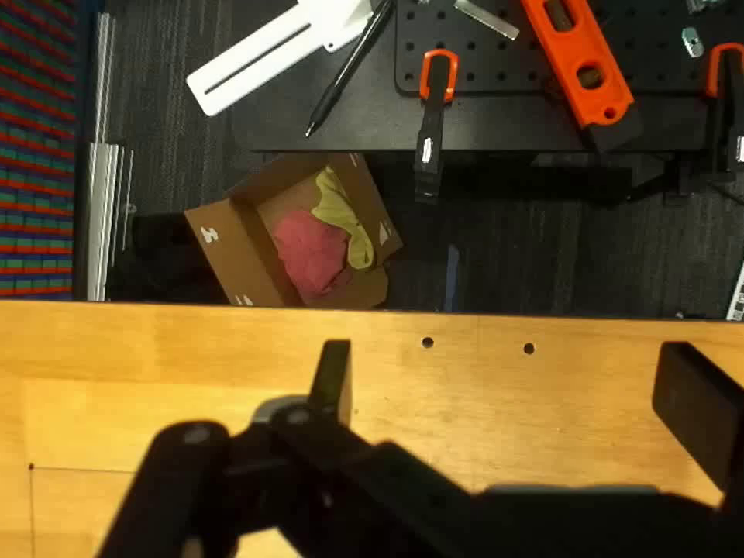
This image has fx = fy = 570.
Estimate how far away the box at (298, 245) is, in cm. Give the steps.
Real size ≈ 42.1 cm
Opposite edges: (221, 285), (382, 204)
Size in pixels = √((382 − 221)² + (285 − 204)²) = 180 px
Depth = focal length × real size / size in pixels = 570 × 42.1 / 180 = 133.3 cm
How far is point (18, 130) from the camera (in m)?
1.21
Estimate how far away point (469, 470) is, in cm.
47.8
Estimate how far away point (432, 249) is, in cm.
147.0
